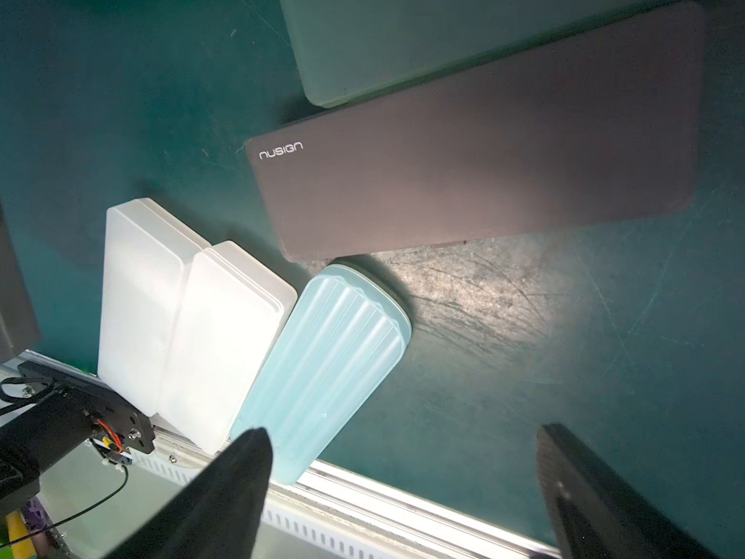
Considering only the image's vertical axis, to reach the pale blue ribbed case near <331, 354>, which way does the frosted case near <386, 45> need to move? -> Down
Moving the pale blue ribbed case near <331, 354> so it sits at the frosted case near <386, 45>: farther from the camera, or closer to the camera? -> Closer
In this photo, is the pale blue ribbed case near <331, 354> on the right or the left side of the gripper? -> Left
